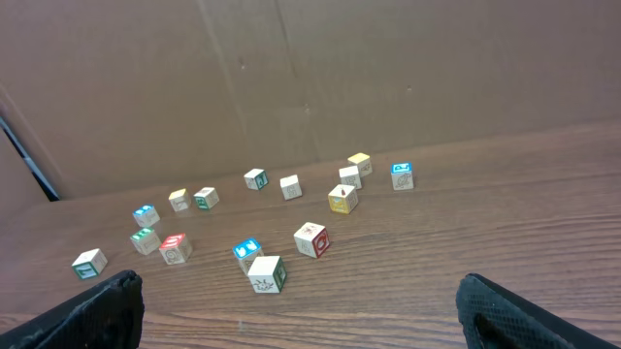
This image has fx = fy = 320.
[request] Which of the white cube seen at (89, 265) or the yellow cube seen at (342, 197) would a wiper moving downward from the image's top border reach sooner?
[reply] The yellow cube.
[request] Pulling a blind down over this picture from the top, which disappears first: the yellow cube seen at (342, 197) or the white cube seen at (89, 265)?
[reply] The yellow cube.
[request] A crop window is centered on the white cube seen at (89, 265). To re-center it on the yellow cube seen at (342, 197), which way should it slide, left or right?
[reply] Right.
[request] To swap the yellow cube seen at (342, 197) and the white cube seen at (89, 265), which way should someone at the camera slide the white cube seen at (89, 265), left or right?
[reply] Right.
